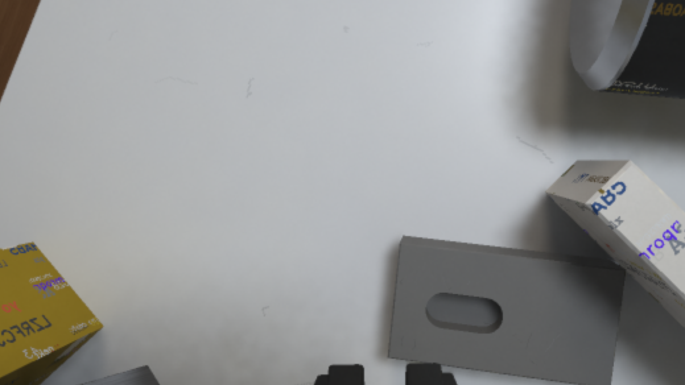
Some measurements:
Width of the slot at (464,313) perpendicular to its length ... 0.4 inches
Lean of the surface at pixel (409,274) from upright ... 90 deg
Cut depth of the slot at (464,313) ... 0.3 inches
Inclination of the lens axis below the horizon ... 79 deg
